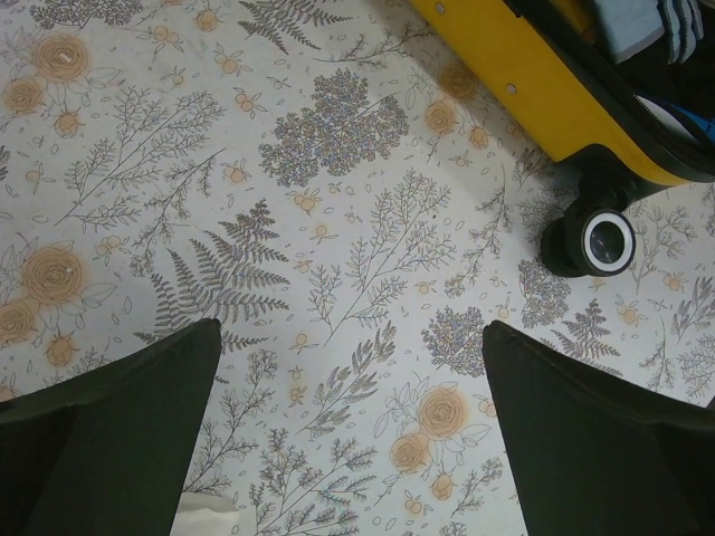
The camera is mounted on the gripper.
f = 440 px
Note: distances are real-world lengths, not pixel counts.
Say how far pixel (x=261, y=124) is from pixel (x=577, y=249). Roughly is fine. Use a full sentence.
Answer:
Going straight from pixel (x=261, y=124) to pixel (x=577, y=249) covers 11 in.
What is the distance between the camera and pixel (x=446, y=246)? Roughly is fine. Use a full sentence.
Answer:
Looking through the camera, pixel (x=446, y=246) is about 14 in away.
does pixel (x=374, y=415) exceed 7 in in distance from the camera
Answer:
yes
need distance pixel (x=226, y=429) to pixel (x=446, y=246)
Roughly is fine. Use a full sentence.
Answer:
A straight line from pixel (x=226, y=429) to pixel (x=446, y=246) would be 9 in long.
